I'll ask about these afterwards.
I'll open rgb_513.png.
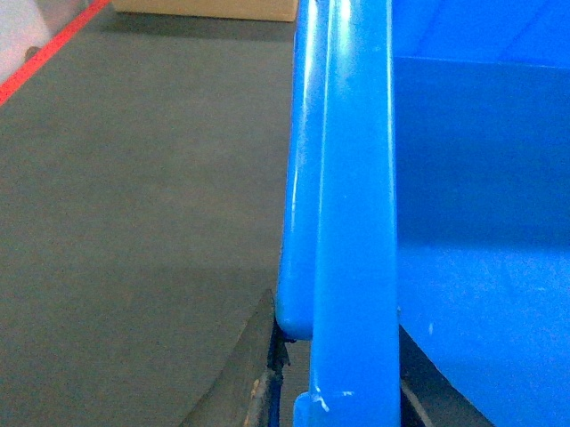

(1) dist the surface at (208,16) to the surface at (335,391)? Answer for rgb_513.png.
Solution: roughly 0.986 m
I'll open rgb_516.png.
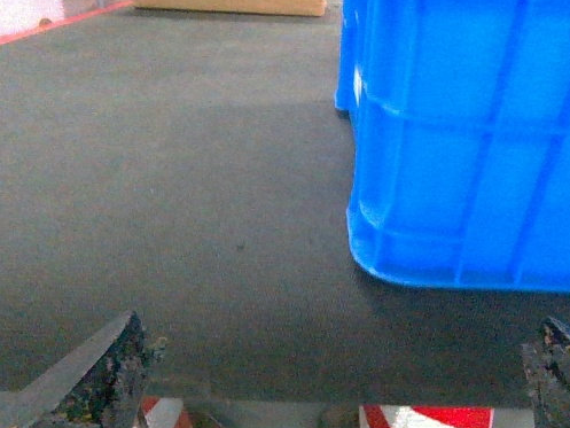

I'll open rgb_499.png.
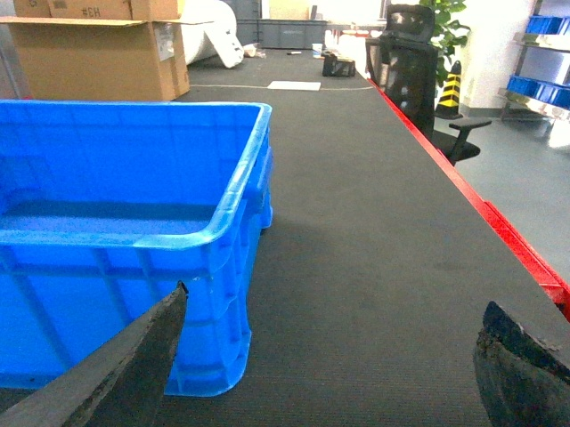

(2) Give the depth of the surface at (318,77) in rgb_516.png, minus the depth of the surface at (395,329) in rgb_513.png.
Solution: 0.539 m
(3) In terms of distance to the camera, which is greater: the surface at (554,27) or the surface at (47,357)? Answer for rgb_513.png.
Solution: the surface at (47,357)
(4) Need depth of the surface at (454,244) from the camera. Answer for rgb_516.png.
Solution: roughly 0.217 m
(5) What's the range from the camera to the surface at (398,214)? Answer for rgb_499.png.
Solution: roughly 0.574 m
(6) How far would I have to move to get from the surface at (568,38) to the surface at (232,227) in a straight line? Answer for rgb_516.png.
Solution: roughly 0.194 m
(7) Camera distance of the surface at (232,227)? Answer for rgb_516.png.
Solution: roughly 0.284 m
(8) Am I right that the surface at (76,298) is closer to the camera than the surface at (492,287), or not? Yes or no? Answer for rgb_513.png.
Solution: no
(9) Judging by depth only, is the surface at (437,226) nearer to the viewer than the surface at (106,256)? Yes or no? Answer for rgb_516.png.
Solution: yes
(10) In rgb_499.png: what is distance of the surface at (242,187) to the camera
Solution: roughly 0.277 m
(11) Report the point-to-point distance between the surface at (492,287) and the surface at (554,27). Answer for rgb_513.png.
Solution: roughly 0.181 m
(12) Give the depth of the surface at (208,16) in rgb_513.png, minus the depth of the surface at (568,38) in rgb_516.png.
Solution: 0.701 m
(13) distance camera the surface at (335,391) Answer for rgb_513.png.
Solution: roughly 0.061 m
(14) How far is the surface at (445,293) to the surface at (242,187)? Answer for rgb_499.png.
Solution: roughly 0.282 m
